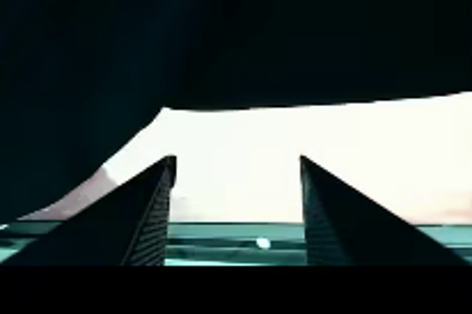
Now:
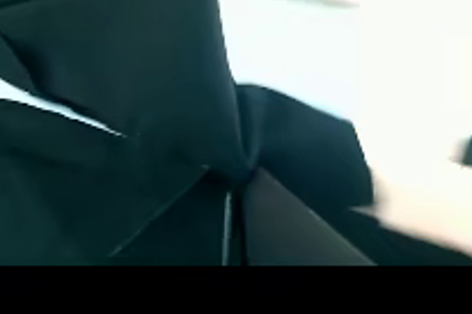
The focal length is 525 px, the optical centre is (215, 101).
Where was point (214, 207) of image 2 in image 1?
on the gripper
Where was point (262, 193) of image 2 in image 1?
on the gripper
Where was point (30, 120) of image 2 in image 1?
out of view
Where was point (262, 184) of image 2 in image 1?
on the gripper
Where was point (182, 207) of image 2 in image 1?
on the gripper
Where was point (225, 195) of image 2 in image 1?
on the gripper
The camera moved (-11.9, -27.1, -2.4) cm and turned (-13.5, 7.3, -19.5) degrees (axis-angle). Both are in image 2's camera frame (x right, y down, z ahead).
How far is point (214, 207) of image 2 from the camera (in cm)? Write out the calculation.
Same point in image 1: it moves with the camera, so can't triangulate
Depth by eye ≈ 12.6 cm
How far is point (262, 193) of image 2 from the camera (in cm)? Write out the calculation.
Same point in image 1: it moves with the camera, so can't triangulate
Depth by eye ≈ 13.4 cm
